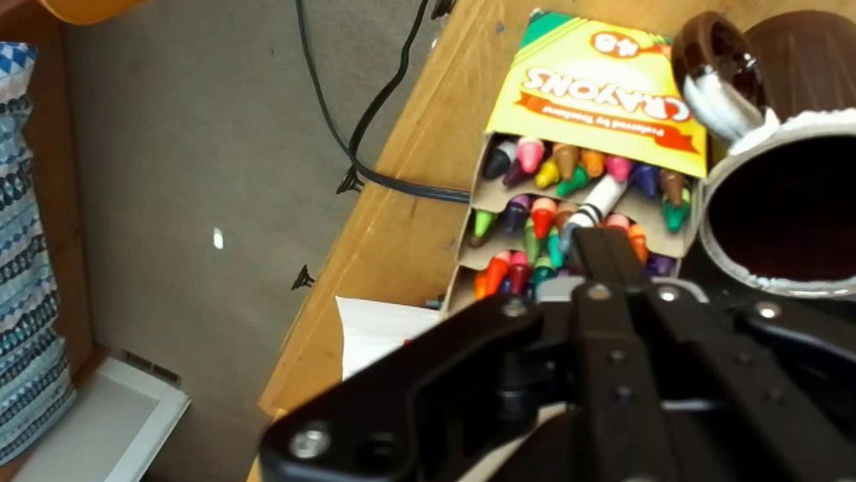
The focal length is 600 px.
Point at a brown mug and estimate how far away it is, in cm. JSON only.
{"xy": [831, 196], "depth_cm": 20.8}
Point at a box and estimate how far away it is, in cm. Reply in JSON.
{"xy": [590, 95], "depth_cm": 21.5}
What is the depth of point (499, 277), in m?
0.207
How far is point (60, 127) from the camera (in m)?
1.576
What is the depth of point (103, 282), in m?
2.293
